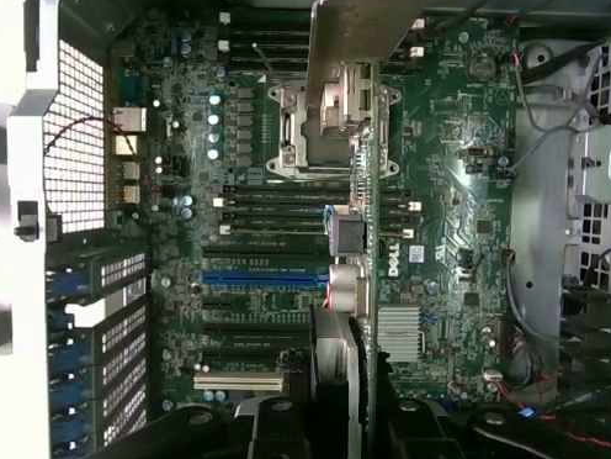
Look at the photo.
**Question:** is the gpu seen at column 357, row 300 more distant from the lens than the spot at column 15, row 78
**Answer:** No

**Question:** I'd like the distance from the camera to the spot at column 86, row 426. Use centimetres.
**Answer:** About 27.9 centimetres from the camera.

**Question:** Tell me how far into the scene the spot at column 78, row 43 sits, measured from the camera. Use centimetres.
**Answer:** It's roughly 29.5 centimetres from the lens.

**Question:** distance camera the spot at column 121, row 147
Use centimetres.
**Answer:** Somewhere near 34.9 centimetres.

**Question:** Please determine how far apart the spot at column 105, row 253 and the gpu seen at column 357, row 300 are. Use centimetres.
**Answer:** Approximately 21.0 centimetres.

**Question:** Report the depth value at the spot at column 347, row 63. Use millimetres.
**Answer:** The depth is 127 millimetres.

